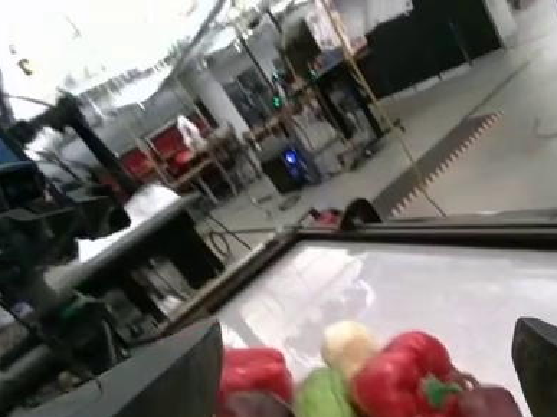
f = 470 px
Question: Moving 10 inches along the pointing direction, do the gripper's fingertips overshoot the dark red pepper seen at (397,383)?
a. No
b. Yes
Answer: b

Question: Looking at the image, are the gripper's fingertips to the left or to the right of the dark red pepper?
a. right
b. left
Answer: b

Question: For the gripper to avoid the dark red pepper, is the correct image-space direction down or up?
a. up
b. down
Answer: a

